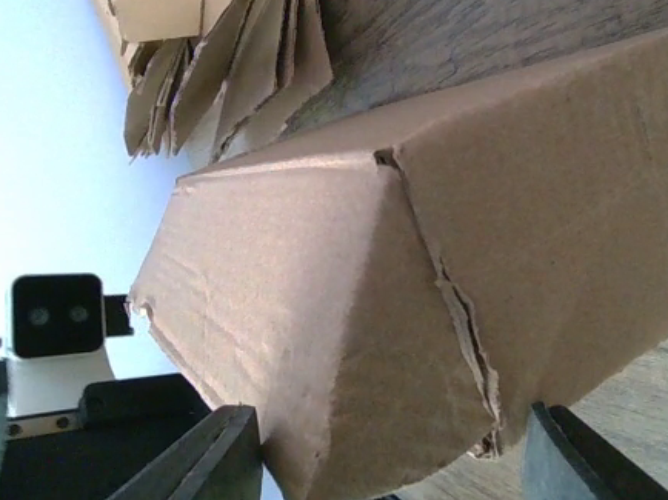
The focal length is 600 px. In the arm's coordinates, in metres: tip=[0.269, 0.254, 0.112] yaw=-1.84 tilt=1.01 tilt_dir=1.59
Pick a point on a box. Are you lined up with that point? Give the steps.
Box: at (510, 254)
Where the gripper would land, going straight down: (393, 439)
Offset right in the picture ≈ -0.003 m
Offset up in the picture ≈ 0.025 m
Picture right, in the arm's axes = (cos(yaw), sin(yaw)) = (cos(-1.84), sin(-1.84)) = (-0.266, -0.964)
Picture up, in the arm's axes = (-sin(yaw), cos(yaw)) = (0.964, -0.266)
Move = offset right × picture right + offset up × picture up = -0.003 × (-0.266, -0.964) + 0.025 × (0.964, -0.266) = (0.025, -0.004) m
New position = tip + move = (0.269, 0.254) + (0.025, -0.004) = (0.294, 0.250) m
Distance to move = √(0.025² + (-0.004)²) = 0.025 m
Lined up (within 0.02 m)? 0.025 ≥ 0.02, so no
